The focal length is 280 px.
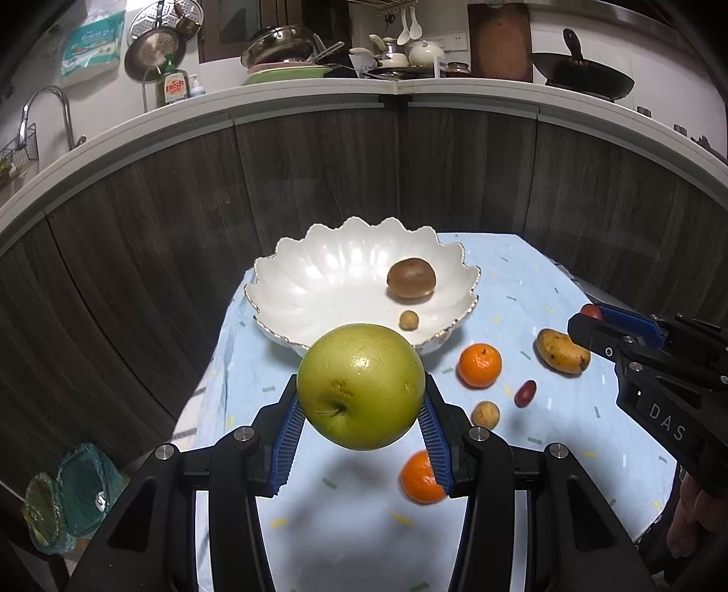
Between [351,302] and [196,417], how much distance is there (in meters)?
0.246

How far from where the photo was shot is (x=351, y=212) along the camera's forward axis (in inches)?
27.31

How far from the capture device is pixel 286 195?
21.74 inches

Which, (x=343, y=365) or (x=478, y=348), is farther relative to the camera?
(x=478, y=348)

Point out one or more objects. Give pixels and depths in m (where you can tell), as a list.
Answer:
- small tan fruit (408, 319): 0.319 m
- white scalloped bowl (291, 292): 0.380 m
- green bin (68, 497)
- green apple (361, 386): 0.083 m
- light blue cloth (355, 524): 0.171 m
- small red fruit (524, 393): 0.237 m

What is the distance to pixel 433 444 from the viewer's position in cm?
8.4

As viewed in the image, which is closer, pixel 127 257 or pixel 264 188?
pixel 127 257

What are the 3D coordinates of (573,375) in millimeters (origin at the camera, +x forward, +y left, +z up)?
(252, -249, -78)

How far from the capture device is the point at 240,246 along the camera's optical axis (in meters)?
0.535

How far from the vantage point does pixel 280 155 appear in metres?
0.493

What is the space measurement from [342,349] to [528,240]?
616 millimetres

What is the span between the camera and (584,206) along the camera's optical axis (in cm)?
39.4

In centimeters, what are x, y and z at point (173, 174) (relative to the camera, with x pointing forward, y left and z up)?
(36.9, 33.2, 23.9)

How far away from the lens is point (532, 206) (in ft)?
1.614

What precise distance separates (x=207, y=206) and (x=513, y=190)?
631 mm

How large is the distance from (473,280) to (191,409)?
36.1 cm

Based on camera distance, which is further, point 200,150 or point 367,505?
point 200,150

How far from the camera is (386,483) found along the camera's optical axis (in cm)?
19.8
